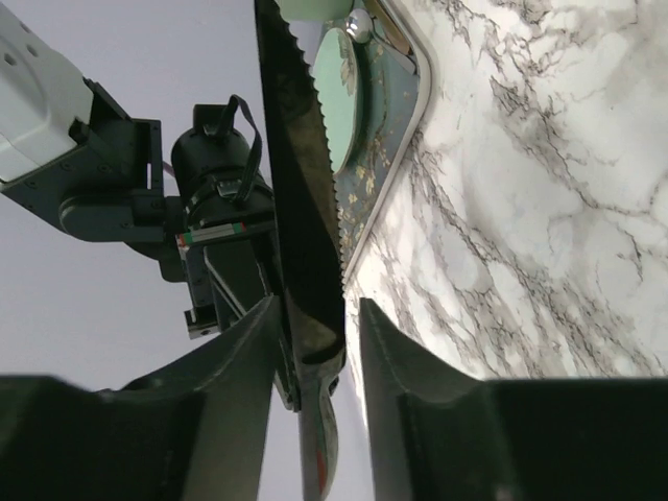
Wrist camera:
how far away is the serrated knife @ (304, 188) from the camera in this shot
0.108 metres.
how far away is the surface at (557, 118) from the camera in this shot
0.263 metres.
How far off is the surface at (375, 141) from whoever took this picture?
0.503 metres.
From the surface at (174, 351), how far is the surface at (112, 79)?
0.419 metres.
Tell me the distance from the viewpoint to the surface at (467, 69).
0.342 metres.
